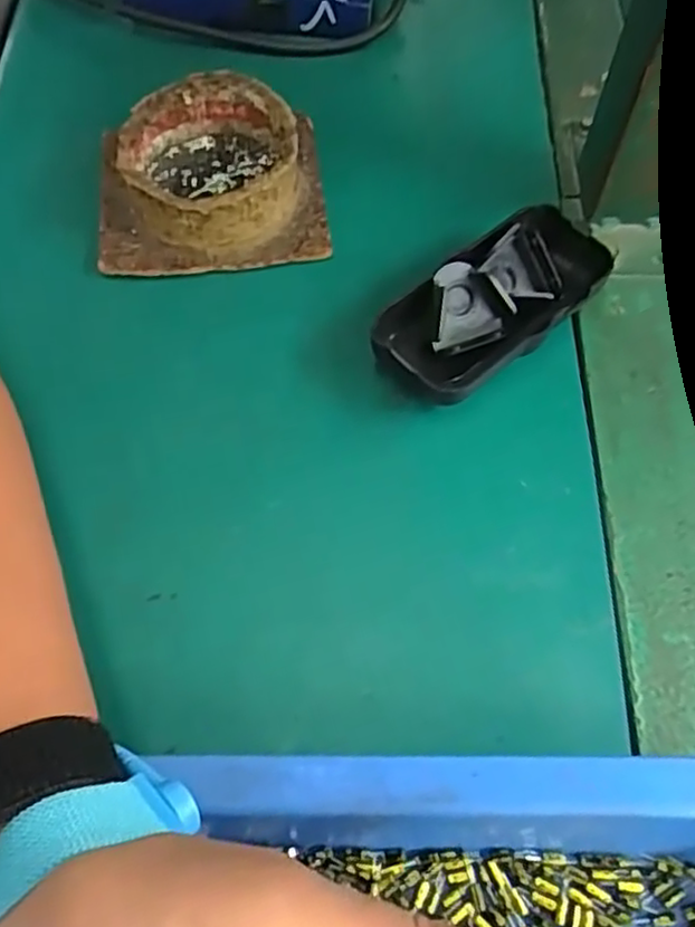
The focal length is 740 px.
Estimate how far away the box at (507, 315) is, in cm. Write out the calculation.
Edges: (395, 382), (583, 232)
Actual size ~ 10.7 cm
Size in pixels = sqrt((583 - 395)**2 + (382 - 232)**2) = 241 px
Depth = focal length * actual size / size in pixels = 740 * 10.7 / 241 = 32.9 cm
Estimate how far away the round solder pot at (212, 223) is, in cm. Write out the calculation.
Edges: (100, 173), (319, 173)
Actual size ~ 10.7 cm
Size in pixels = 319 - 100 = 219 px
Depth = focal length * actual size / size in pixels = 740 * 10.7 / 219 = 36.2 cm
